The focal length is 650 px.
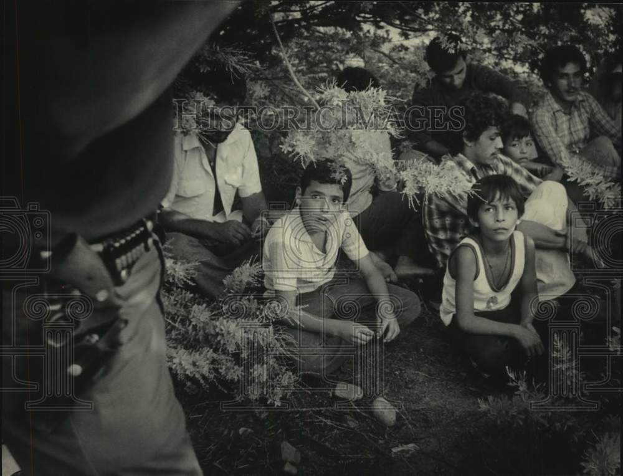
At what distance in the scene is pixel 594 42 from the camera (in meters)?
2.61

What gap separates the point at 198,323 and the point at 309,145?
0.79m

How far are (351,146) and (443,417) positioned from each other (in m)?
1.10

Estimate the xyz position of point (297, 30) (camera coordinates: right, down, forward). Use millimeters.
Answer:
(-55, -813, 2549)

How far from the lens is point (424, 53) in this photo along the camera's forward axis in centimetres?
255

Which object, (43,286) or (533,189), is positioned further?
(533,189)

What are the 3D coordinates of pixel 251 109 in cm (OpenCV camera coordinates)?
(-23, -48, 245)

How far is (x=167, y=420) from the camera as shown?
2.04 meters

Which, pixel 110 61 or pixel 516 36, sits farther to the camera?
pixel 516 36

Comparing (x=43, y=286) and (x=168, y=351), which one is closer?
(x=43, y=286)

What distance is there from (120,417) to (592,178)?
1973mm

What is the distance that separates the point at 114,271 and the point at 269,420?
92 centimetres

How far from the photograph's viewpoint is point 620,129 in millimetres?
2625

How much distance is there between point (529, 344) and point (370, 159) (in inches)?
37.6

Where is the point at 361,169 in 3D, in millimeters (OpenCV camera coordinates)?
(189, -262, 2482)

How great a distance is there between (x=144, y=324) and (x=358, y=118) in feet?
3.66

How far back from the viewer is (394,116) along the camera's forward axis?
2.52 metres

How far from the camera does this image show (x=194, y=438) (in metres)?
2.41

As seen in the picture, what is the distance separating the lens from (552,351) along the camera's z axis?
8.43 feet

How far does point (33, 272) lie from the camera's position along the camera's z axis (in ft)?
6.28

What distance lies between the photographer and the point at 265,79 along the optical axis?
249 cm
